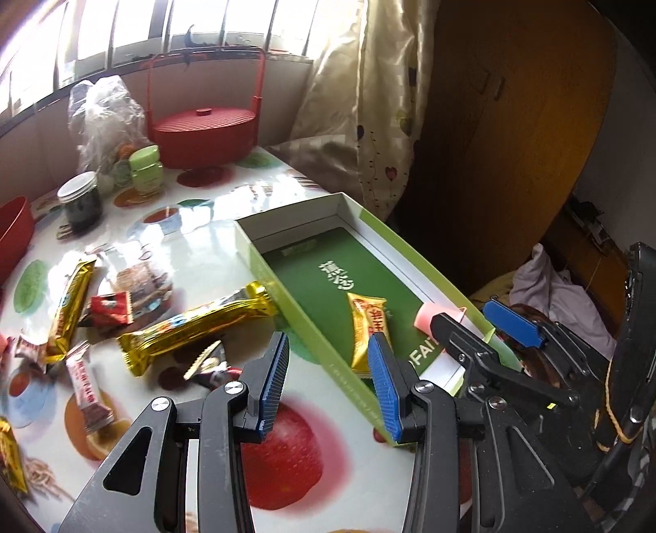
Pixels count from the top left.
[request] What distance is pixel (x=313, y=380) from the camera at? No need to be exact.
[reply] 19 centimetres
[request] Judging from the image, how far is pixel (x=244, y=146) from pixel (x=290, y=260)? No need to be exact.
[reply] 31 centimetres
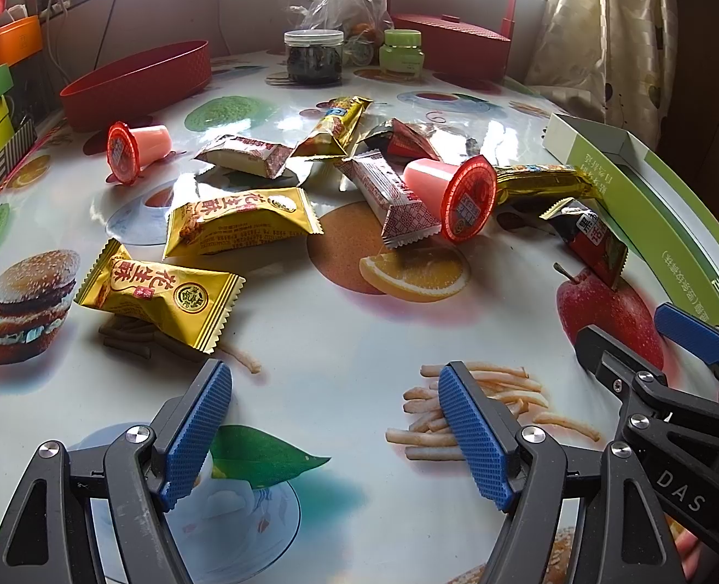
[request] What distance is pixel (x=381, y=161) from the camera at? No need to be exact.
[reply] 18 centimetres
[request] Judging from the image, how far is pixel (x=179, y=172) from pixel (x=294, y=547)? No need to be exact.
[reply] 23 centimetres
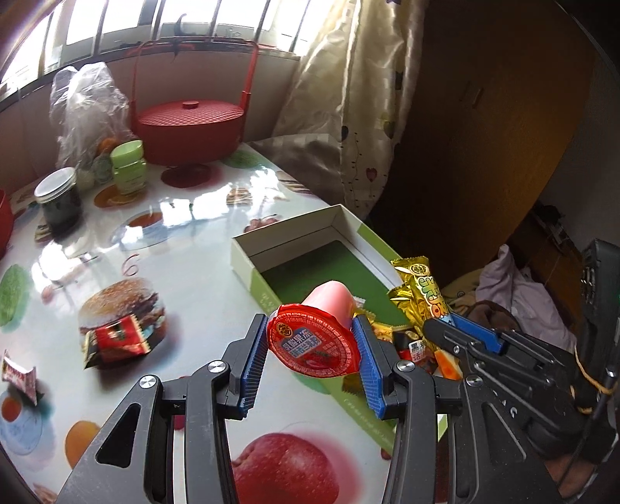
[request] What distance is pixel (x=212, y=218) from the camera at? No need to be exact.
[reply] 27 centimetres
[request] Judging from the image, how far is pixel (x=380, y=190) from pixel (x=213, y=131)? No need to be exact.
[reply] 50 centimetres
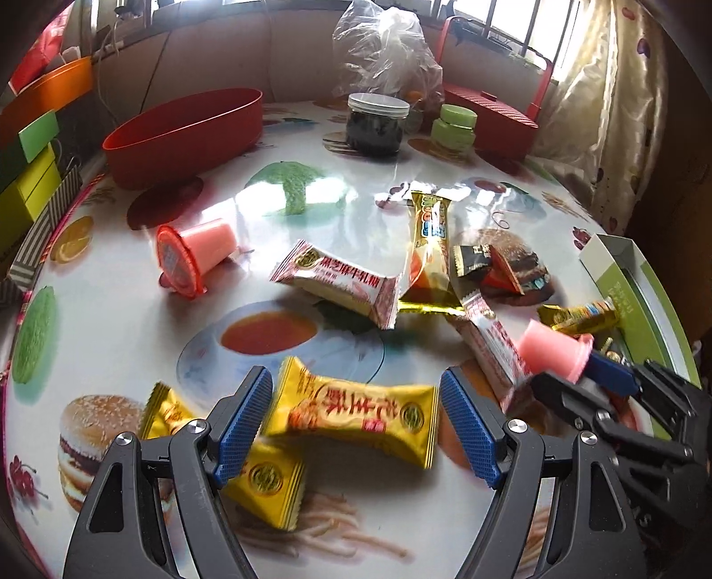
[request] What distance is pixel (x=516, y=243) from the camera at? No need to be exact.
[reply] 22 centimetres
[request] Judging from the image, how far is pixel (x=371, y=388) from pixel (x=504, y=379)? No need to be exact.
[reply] 7 centimetres
